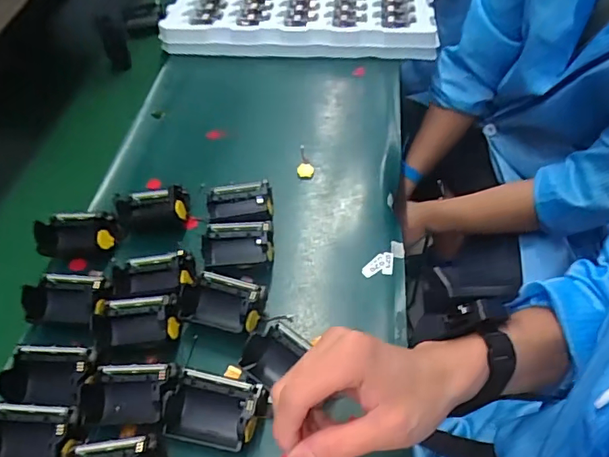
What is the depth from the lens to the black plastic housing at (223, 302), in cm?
45.8
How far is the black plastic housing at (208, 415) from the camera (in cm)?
39.1
